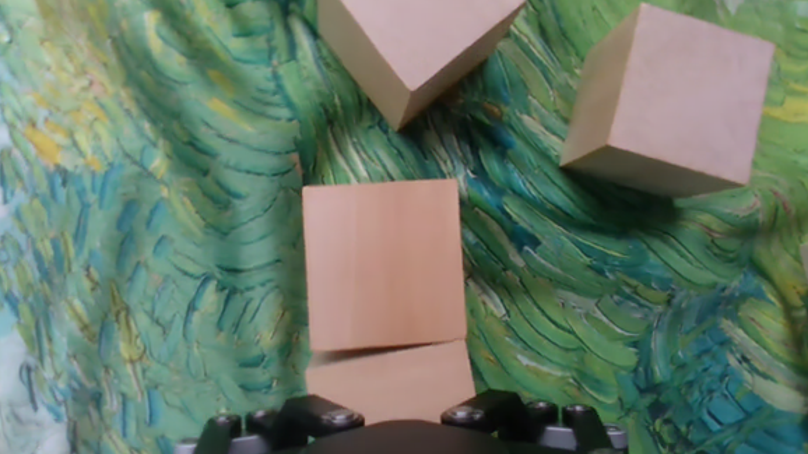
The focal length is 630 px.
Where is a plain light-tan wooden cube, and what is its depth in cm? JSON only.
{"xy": [668, 105], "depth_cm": 24.3}
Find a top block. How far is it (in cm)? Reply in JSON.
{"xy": [411, 30], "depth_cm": 23.3}
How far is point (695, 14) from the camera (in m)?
0.31
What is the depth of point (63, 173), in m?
0.27
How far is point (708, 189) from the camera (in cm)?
26.3
